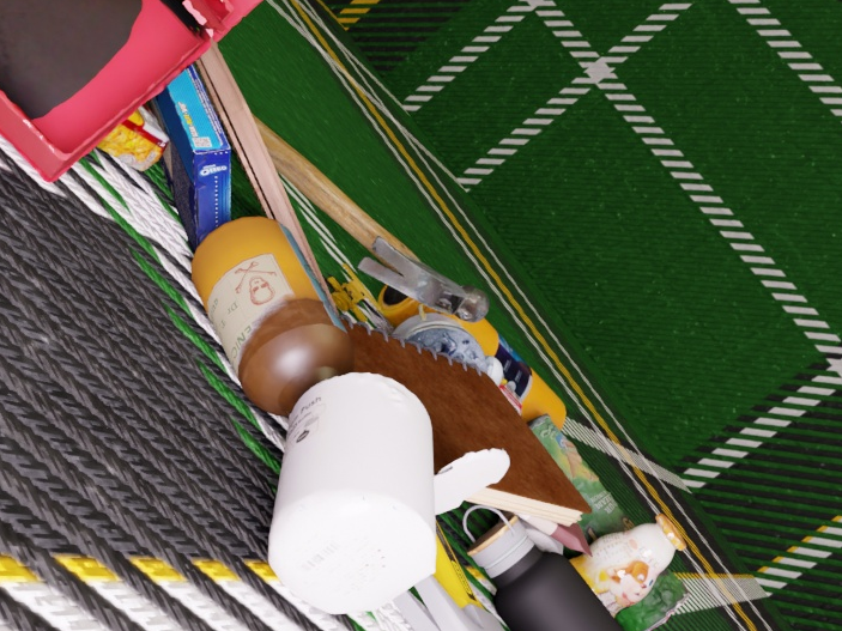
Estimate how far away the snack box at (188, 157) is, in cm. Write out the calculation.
Edges: (175, 77), (220, 224)
Real span across the view ≈ 10.2 cm
Span in the image = √((220 − 175)² + (224 − 77)²) = 154 px
Focal length ≈ 1100 px
Depth = focal length × real span ÷ span in the image = 1100 × 10.2 ÷ 154 = 72.9 cm
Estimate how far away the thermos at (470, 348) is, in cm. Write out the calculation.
Edges: (379, 293), (567, 414)
Real span across the view ≈ 22.2 cm
Span in the image = √((567 − 379)² + (414 − 293)²) = 224 px
Depth = focal length × real span ÷ span in the image = 1100 × 22.2 ÷ 224 = 109.0 cm
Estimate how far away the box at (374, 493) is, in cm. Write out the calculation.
Edges: (421, 400), (293, 596)
Real span across the view ≈ 11.8 cm
Span in the image = √((421 − 293)² + (596 − 400)²) = 234 px
Depth = focal length × real span ÷ span in the image = 1100 × 11.8 ÷ 234 = 55.5 cm
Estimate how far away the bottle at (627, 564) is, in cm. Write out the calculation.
Edges: (592, 590), (677, 524)
Real span across the view ≈ 9.2 cm
Span in the image = √((677 − 592)² + (590 − 524)²) = 108 px
Depth = focal length × real span ÷ span in the image = 1100 × 9.2 ÷ 108 = 93.7 cm
